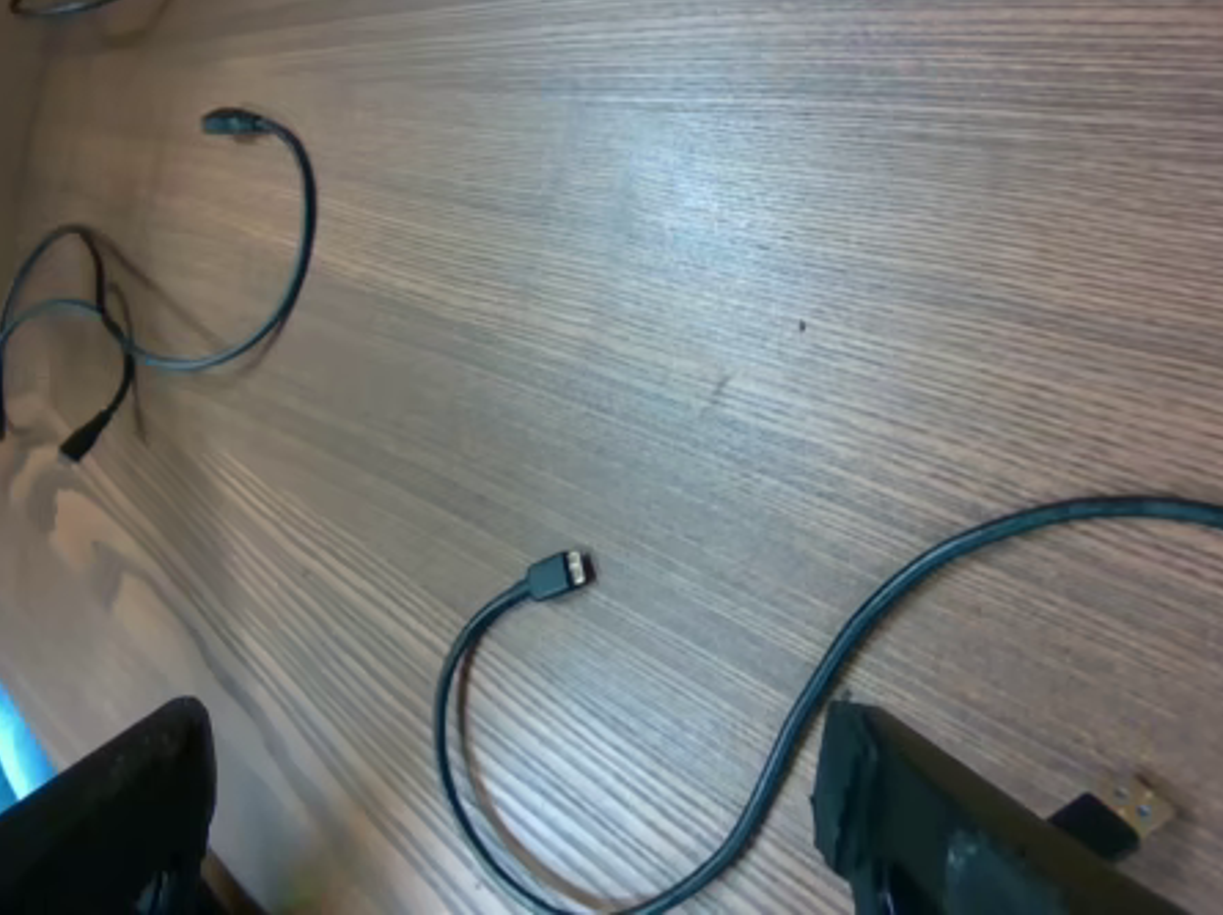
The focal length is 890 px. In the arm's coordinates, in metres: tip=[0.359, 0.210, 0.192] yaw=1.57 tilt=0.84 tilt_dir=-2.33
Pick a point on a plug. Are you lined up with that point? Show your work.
Plug: at (562, 572)
Spot straight below the gripper: (986, 608)
Gap right in the image ≈ -0.148 m
Gap up in the image ≈ 0.004 m
Image right, in the arm's axes = (cos(yaw), sin(yaw)) = (cos(1.57), sin(1.57)) = (0.001, 1.000)
Image up, in the arm's axes = (-sin(yaw), cos(yaw)) = (-1.000, 0.001)
Move = gap right · image right + gap up · image up = -0.148 · (0.001, 1.000) + 0.004 · (-1.000, 0.001) = (-0.004, -0.148) m
Target = tip + move = (0.359, 0.210) + (-0.004, -0.148) = (0.355, 0.062) m
Length of the move = √((-0.004)² + (-0.148)²) = 0.148 m
Lined up (within 0.02 m)? 0.148 ≥ 0.02, so no
